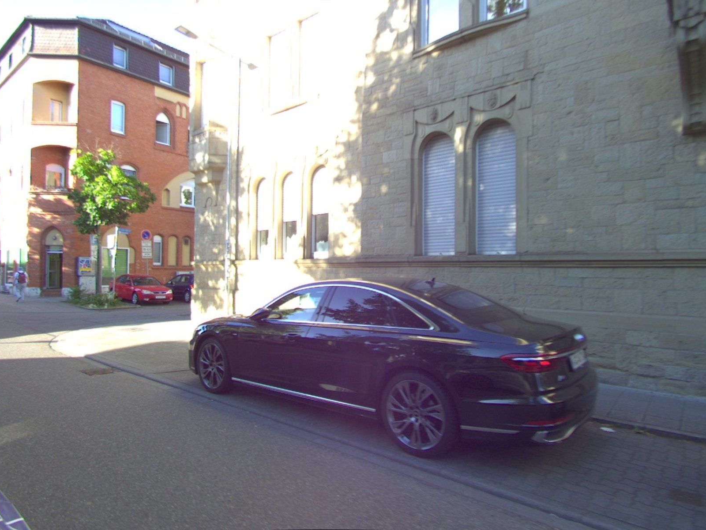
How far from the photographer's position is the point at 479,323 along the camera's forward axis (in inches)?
151

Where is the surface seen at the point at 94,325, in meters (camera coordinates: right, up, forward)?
(-7.96, -1.82, 13.11)

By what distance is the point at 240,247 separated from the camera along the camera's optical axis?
37.7ft

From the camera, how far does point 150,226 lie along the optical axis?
26958 millimetres

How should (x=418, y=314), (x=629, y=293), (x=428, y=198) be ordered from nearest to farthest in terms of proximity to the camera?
(x=418, y=314), (x=629, y=293), (x=428, y=198)

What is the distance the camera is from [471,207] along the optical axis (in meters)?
7.22

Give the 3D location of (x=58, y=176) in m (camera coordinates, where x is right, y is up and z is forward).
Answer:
(-17.15, 5.03, 24.63)

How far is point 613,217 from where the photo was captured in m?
6.07

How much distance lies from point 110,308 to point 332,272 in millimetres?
14266

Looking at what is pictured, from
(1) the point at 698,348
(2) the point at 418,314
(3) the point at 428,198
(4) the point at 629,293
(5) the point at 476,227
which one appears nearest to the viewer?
(2) the point at 418,314

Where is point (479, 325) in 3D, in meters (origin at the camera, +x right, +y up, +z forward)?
(1.04, -0.49, 3.70)

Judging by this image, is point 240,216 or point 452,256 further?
point 240,216

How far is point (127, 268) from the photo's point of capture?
85.0ft

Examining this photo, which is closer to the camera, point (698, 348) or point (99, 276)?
point (698, 348)

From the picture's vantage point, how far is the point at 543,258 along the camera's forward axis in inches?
255

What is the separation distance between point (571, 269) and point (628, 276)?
66 cm

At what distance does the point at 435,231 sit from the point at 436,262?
0.66 m

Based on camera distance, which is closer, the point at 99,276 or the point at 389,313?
the point at 389,313

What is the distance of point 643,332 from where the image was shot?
575 centimetres

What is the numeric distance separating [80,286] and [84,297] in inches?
24.0

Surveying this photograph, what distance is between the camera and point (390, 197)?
8.22 metres

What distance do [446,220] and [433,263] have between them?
815mm

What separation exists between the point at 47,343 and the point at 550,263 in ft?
34.8
